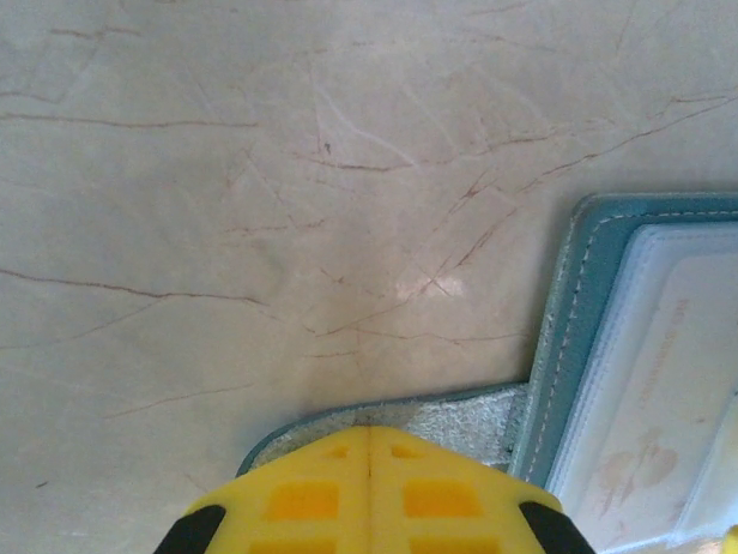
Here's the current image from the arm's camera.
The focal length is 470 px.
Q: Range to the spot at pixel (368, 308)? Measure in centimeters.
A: Roughly 8.1 centimeters.
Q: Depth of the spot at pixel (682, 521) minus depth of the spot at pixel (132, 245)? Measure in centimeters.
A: Roughly 6.2 centimeters.
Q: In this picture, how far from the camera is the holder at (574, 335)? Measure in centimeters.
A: Roughly 8.8 centimeters.
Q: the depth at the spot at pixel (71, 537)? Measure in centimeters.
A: Roughly 8.5 centimeters.
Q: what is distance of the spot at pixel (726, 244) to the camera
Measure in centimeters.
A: Roughly 8.6 centimeters.
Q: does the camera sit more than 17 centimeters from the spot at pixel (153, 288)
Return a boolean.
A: False
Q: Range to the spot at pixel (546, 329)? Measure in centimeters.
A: Roughly 8.9 centimeters.
